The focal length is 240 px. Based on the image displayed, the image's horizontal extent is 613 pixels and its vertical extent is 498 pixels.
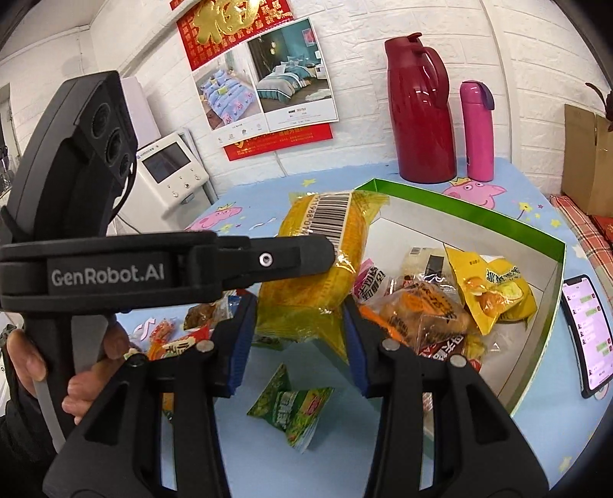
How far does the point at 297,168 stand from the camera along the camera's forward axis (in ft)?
2.177

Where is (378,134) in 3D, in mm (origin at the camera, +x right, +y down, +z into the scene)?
(205, -263, 515)

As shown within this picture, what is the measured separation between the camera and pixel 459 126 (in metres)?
0.411

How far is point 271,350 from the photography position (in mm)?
227

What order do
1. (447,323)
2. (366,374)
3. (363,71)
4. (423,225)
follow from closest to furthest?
(366,374) < (447,323) < (423,225) < (363,71)

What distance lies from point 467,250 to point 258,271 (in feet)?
0.874

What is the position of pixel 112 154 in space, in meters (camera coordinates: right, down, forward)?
(-0.103, -0.049, 0.096)

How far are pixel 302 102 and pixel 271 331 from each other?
557mm

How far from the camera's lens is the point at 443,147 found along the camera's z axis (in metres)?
0.365

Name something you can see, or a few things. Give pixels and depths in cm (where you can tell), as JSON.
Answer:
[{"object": "green pea pack", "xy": [295, 410], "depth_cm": 14.0}, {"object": "yellow bag", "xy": [490, 291], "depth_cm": 13.0}, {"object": "brown-orange pack", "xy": [422, 310], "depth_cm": 13.3}, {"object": "phone", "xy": [586, 337]}]

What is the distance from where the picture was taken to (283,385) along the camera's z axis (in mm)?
165

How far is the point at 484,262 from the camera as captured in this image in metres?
0.155

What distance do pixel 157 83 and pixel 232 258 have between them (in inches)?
37.03

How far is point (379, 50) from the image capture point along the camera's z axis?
379 millimetres

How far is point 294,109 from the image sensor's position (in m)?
0.534

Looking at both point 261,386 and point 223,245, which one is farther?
point 261,386

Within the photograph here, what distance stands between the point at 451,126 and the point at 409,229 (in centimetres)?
25.6

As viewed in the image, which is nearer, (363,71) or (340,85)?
(363,71)
